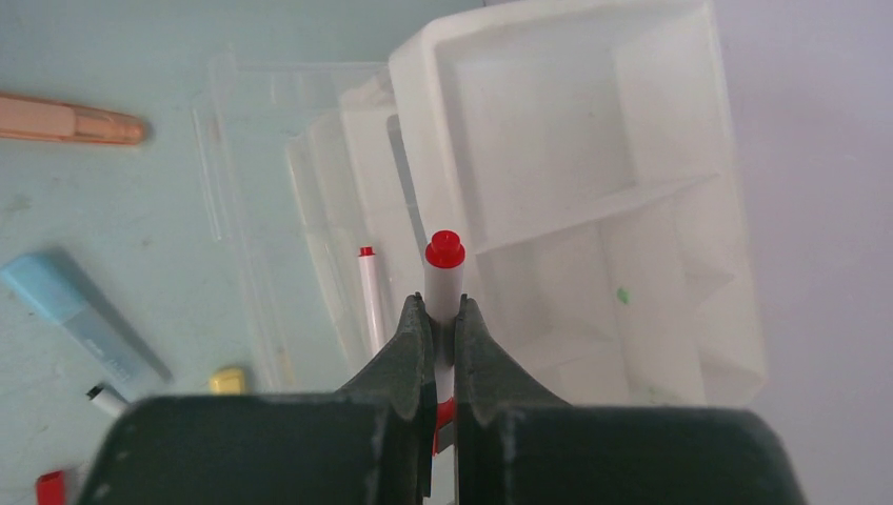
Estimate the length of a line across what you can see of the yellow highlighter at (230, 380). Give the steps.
Physical size ≈ 2.5 cm
Endpoints: (209, 380), (244, 380)
Size in pixels = 244 − 209 = 35 px
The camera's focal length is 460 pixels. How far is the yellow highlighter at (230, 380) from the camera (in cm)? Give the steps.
Distance from the camera = focal length × physical size / size in pixels = 460 × 2.5 / 35 = 32.9 cm
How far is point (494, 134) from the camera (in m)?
0.235
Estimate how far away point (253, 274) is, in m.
0.360
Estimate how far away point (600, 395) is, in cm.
24.2
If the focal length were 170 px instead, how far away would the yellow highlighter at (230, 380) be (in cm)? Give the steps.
Distance from the camera = focal length × physical size / size in pixels = 170 × 2.5 / 35 = 12.1 cm
